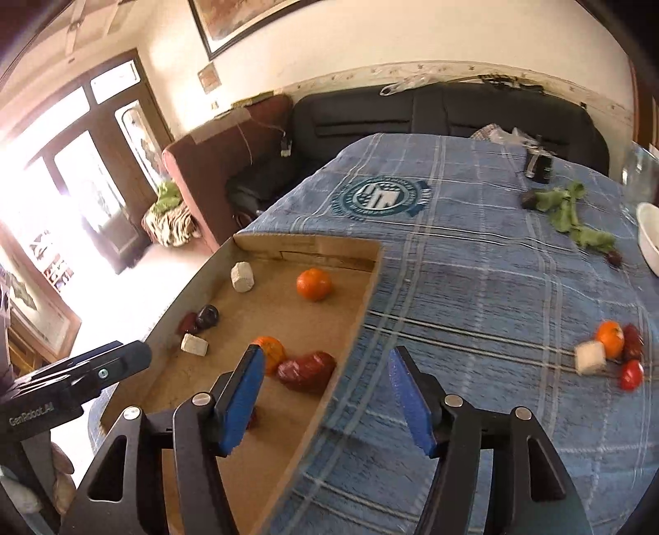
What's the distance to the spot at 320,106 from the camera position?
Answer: 50.2 in
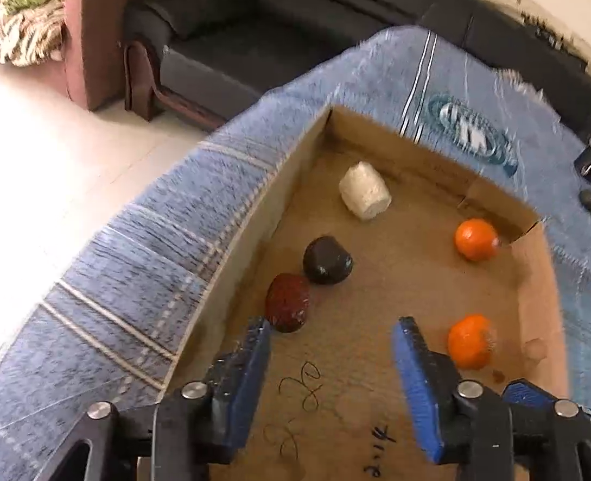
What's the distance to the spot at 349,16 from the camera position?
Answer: 43.4 in
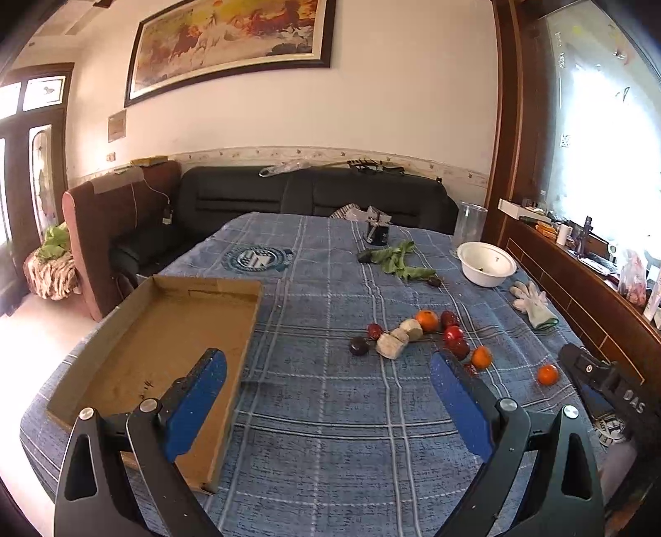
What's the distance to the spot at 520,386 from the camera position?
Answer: 10.0 in
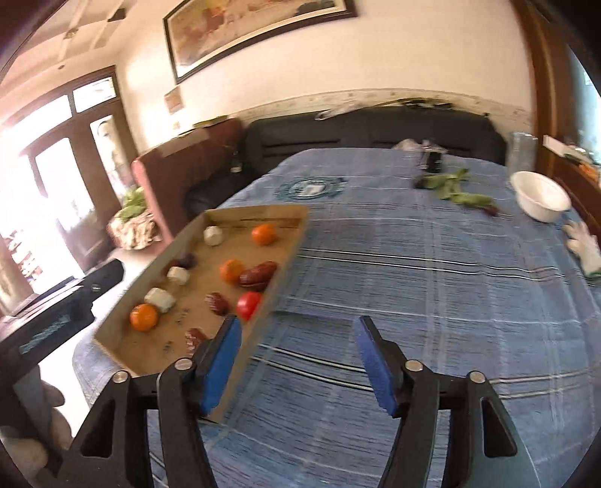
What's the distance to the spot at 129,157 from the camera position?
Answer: 96.6 in
